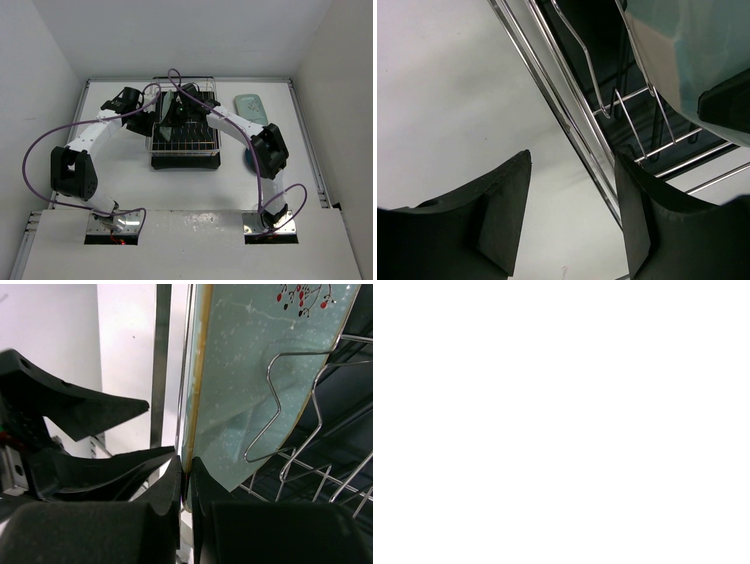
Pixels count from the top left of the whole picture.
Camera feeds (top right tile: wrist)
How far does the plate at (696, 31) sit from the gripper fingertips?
0.093 meters from the fingertips.

